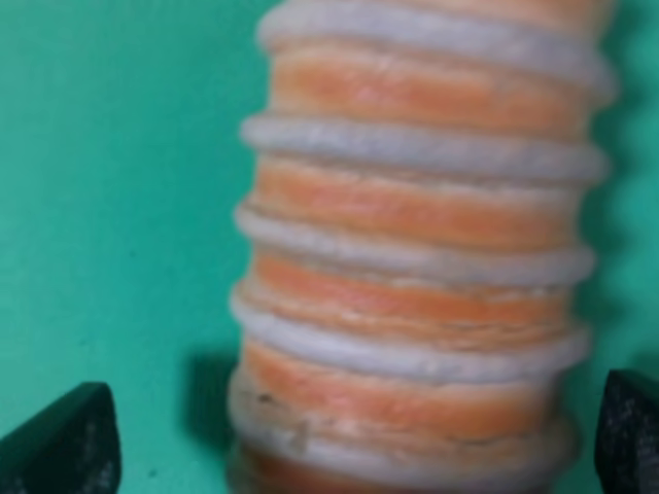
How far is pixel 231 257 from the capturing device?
0.471ft

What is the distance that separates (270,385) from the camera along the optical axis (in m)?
0.11

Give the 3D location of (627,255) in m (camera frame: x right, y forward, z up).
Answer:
(0.065, 0.138, -0.002)

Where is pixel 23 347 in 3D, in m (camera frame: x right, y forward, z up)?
(-0.073, 0.150, -0.024)

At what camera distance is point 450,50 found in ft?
0.31

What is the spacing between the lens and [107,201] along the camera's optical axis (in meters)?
0.14

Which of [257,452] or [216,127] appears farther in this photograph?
[216,127]

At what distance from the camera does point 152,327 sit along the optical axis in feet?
0.48

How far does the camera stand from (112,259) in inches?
5.72

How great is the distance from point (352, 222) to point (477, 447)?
4.1cm

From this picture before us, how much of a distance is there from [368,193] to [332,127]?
12 millimetres

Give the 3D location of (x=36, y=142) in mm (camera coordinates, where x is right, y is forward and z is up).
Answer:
(-66, 142, 24)

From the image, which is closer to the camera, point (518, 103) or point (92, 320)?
point (518, 103)

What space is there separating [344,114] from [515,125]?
0.086 ft

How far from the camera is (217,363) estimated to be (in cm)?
14.7

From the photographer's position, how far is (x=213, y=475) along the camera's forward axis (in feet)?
0.50

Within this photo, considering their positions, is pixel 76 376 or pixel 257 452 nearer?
pixel 257 452

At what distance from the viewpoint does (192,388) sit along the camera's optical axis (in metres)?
0.15

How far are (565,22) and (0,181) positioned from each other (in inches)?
4.82
